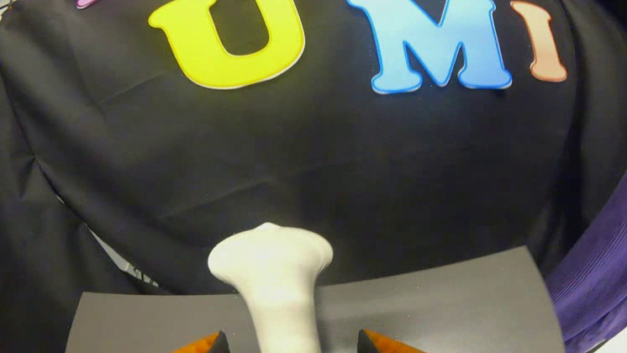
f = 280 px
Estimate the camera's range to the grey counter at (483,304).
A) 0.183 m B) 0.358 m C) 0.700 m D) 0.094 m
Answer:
A
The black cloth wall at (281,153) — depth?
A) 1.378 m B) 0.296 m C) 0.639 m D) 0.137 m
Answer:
C
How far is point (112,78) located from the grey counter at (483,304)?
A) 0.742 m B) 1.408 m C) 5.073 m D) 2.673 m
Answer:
A
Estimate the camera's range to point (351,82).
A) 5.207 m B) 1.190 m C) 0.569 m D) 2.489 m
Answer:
C
